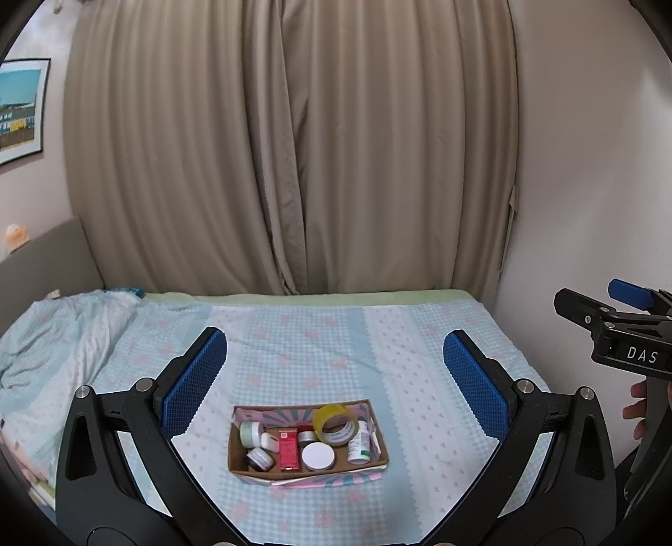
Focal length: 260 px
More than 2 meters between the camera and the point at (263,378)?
no
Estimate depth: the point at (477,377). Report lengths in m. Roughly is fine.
about 0.08 meters
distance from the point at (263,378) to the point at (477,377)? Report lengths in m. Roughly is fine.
about 0.72 meters
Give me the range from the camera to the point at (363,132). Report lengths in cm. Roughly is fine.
about 80 centimeters
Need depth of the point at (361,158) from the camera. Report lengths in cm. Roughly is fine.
about 84 centimeters
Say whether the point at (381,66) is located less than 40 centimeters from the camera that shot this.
no
